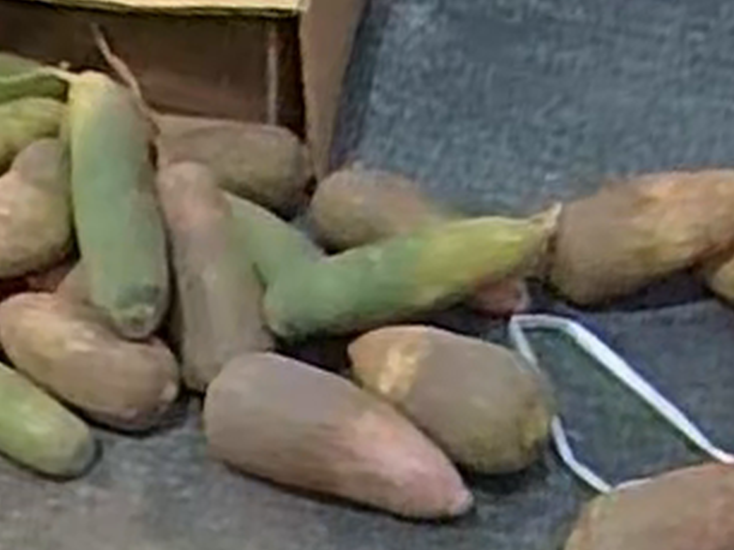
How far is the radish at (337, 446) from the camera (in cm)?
90.1
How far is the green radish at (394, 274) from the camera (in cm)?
97.5
